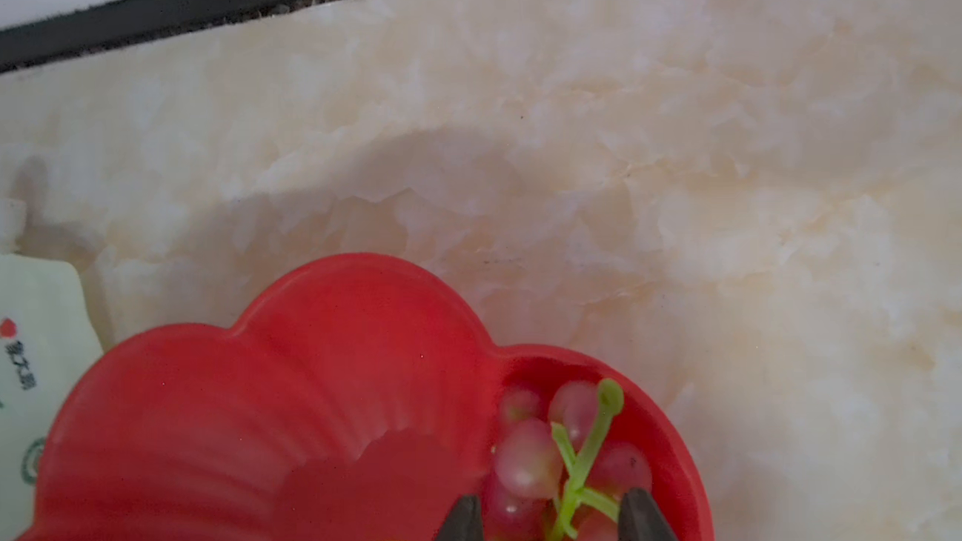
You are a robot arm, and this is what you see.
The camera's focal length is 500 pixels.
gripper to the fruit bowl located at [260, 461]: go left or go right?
left

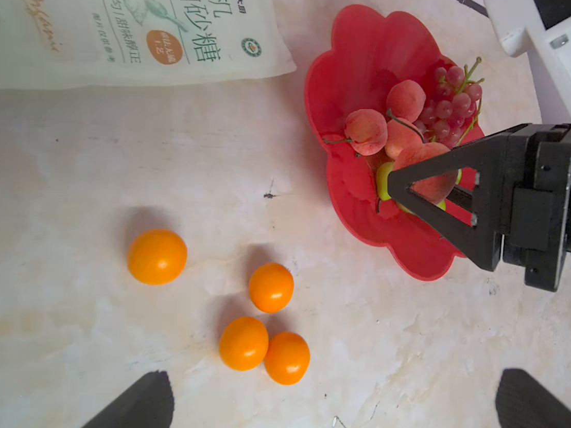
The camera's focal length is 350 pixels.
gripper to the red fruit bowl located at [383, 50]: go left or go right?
right

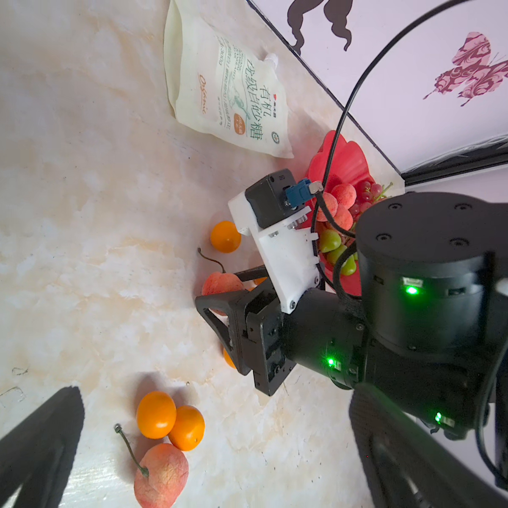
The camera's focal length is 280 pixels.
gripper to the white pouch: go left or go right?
right

